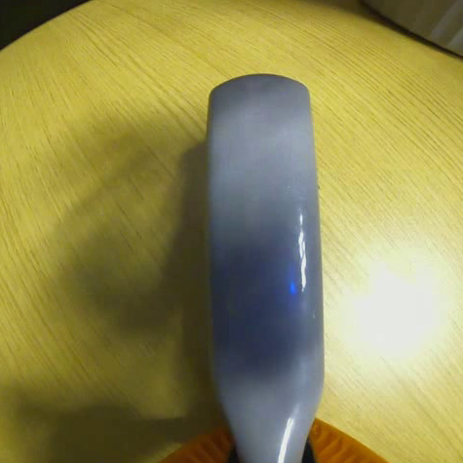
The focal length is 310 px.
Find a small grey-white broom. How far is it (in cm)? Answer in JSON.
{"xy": [263, 251], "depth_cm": 8.8}
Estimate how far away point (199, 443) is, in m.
0.103
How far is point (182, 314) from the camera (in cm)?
14.4
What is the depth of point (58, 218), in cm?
14.0
